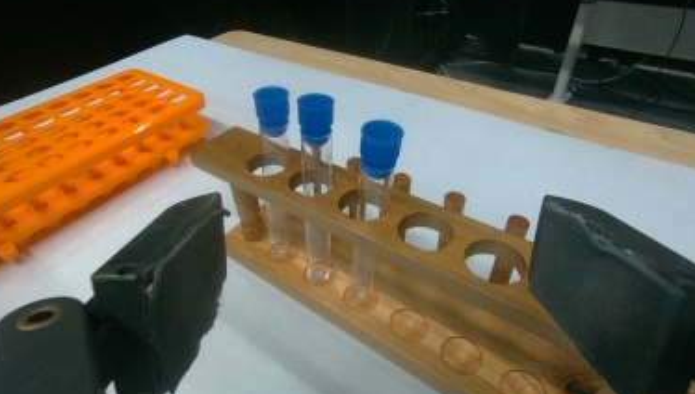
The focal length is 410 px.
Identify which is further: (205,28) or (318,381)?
(205,28)

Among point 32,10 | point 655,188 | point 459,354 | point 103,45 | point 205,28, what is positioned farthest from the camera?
point 205,28

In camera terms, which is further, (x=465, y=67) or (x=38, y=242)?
(x=465, y=67)

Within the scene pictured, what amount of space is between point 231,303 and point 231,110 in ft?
0.83

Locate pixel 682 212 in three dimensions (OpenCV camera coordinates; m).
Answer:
(0.236, 0.011, 0.288)

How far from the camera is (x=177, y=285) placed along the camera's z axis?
0.07 metres

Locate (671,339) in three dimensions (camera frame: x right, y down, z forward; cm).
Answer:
(4.9, 2.2, 6.2)

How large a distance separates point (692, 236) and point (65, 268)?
0.42 meters

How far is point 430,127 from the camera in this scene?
38.8cm

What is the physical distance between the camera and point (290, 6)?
5.175 feet

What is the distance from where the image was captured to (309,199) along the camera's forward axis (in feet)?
0.61

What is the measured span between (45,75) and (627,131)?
121.9 cm

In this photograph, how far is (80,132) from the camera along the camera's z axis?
1.048 ft

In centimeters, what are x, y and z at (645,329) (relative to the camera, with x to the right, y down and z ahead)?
(4.7, 2.1, 6.5)

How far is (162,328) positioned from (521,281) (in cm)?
12.3

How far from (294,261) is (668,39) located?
1.65 metres

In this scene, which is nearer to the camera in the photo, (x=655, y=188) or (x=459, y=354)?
(x=459, y=354)

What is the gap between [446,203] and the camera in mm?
200

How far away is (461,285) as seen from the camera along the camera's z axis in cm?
14.8

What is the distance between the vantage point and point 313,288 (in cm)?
23.5

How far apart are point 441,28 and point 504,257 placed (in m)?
1.91

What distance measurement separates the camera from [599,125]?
415 mm

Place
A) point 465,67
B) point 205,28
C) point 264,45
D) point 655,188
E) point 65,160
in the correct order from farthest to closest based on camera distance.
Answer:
point 465,67 > point 205,28 > point 264,45 > point 655,188 > point 65,160
